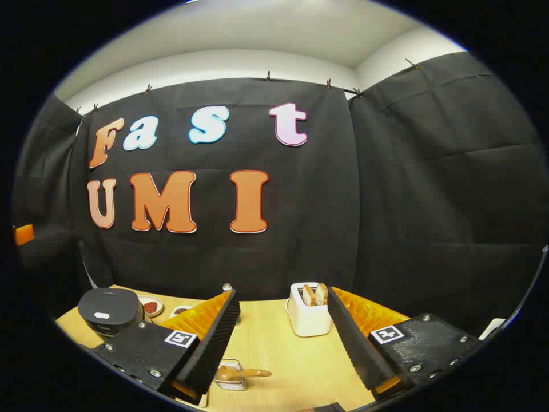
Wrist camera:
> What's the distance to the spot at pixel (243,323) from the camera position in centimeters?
56.6cm.
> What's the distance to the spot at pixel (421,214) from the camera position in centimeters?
55.7cm.
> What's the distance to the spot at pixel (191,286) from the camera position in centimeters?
78.6cm.
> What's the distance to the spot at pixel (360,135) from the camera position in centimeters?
90.0cm.
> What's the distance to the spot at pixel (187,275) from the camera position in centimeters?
78.3cm.
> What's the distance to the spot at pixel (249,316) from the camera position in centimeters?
62.6cm.
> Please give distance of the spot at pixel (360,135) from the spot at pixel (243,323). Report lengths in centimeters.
120.4cm.
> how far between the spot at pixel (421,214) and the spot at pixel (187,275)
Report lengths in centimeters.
111.0cm.
